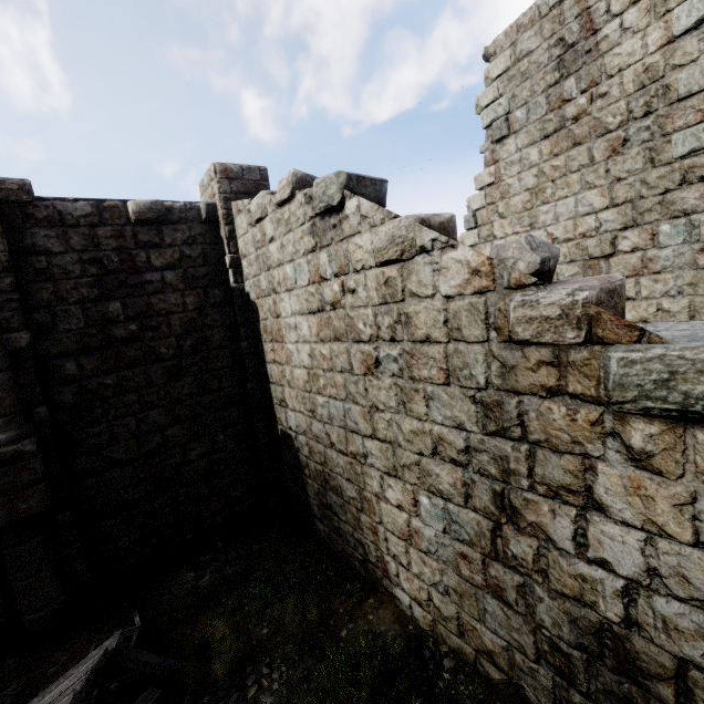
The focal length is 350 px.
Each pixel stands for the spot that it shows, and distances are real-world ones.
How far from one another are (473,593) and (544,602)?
0.93m

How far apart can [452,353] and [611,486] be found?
1.72 metres

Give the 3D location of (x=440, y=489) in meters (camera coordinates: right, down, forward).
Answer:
(1.06, 1.66, 4.26)

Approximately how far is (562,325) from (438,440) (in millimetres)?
1933

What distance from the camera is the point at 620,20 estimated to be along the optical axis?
18.7ft

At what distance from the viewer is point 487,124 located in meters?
8.06

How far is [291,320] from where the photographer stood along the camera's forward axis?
6582mm

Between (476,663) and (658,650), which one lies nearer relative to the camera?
(658,650)

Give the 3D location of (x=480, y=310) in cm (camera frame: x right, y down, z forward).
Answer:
(123, -40, 339)

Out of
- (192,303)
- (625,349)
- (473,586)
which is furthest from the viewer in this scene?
(192,303)

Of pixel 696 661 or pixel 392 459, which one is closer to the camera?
pixel 696 661

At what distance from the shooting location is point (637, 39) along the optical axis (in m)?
5.55

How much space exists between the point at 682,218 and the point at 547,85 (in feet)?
11.9

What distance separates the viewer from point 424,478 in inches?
175

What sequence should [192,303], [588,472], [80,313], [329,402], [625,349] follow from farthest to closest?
1. [192,303]
2. [80,313]
3. [329,402]
4. [588,472]
5. [625,349]

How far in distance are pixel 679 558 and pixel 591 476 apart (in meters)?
0.69

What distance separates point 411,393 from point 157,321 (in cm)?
593

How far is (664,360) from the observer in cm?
230

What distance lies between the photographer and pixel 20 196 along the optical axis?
622cm

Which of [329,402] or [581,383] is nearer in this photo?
[581,383]

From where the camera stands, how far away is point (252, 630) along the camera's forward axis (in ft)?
18.3

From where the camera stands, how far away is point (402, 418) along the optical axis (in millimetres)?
4563

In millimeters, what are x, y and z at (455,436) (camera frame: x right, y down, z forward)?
(1145, 935, 3918)
